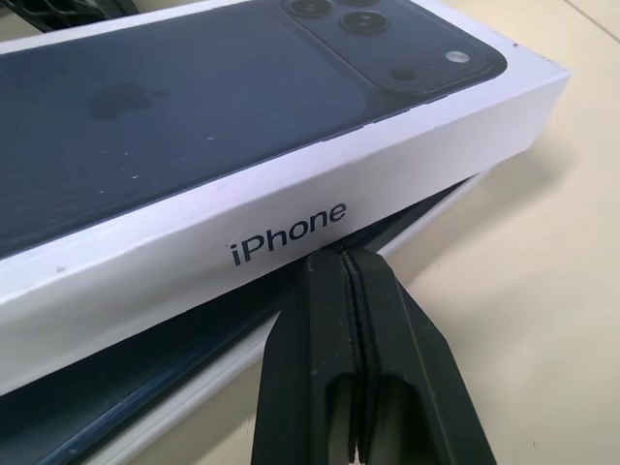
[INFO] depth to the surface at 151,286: 7 centimeters
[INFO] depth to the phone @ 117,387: 8 centimeters
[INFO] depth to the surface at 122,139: 9 centimeters
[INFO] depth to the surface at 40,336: 7 centimeters
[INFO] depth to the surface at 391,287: 7 centimeters
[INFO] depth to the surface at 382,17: 13 centimeters
